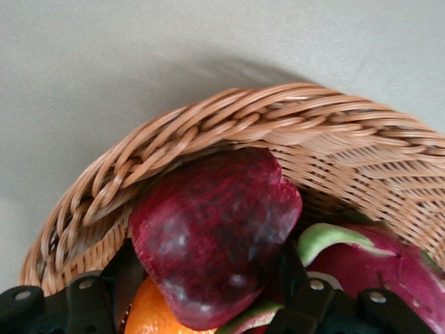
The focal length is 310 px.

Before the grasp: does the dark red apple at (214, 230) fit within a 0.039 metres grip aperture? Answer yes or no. No.
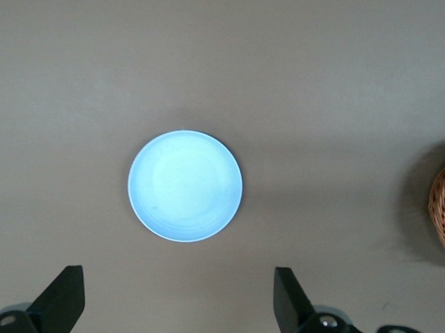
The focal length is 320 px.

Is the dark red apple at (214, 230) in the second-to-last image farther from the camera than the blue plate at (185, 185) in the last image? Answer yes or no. No.
